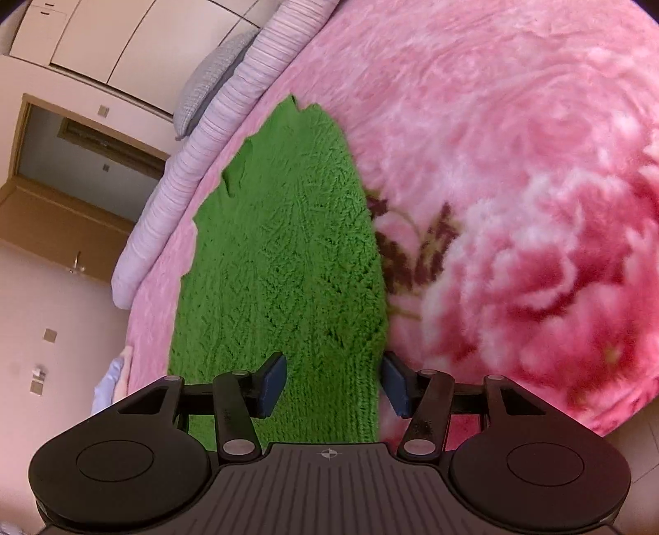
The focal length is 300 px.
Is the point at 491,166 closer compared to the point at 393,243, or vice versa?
the point at 491,166

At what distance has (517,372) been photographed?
0.107 m

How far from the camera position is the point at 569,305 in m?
0.095

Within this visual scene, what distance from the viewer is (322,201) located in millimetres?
236

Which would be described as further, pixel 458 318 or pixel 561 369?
pixel 458 318

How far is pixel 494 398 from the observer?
75 mm

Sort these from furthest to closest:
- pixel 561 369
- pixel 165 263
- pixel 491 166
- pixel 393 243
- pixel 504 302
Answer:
pixel 165 263
pixel 393 243
pixel 491 166
pixel 504 302
pixel 561 369

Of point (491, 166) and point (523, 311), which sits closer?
point (523, 311)

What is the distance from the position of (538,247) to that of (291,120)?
1.264 ft

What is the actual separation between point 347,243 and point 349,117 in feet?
0.594

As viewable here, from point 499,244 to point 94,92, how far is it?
102.37 inches

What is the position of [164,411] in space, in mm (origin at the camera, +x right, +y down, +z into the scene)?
(-41, 30, 68)

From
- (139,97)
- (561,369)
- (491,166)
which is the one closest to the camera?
(561,369)

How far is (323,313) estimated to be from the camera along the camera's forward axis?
0.617 ft

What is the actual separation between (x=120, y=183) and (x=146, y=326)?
2.815 metres

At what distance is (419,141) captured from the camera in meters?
0.191

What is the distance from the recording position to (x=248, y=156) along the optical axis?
1.599 feet

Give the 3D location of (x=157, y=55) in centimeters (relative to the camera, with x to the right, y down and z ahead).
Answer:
(-114.0, -163.3, 142.3)

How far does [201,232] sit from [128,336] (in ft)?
2.636

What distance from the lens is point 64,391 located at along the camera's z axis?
4.385ft

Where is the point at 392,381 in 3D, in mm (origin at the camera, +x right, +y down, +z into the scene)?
(26, 33, 112)

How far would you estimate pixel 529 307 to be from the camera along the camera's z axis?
0.109 metres

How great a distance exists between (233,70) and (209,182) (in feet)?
1.097
